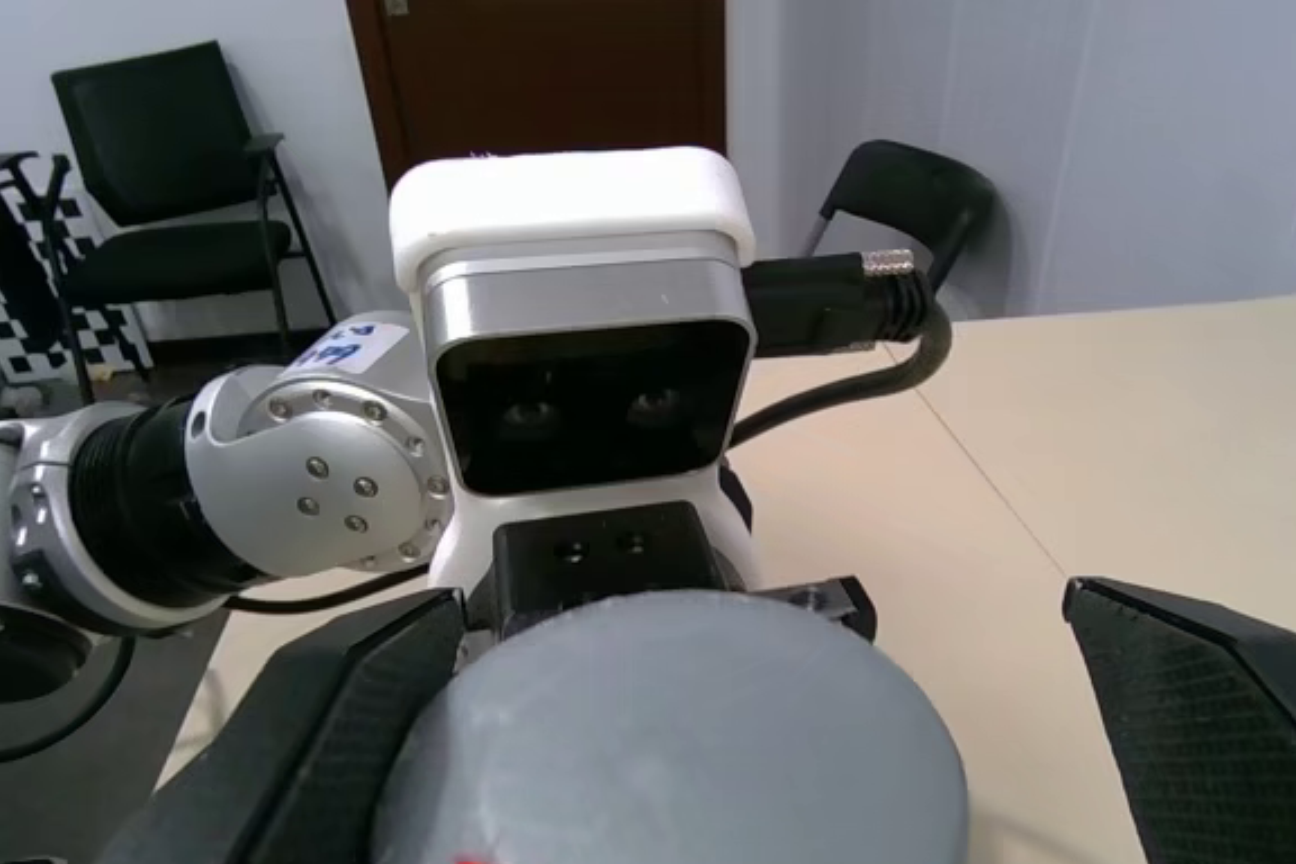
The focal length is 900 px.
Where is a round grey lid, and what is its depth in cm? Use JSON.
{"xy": [718, 763], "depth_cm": 7.4}
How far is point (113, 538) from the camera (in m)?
0.23
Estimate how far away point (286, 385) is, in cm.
21.9
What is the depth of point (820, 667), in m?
0.08
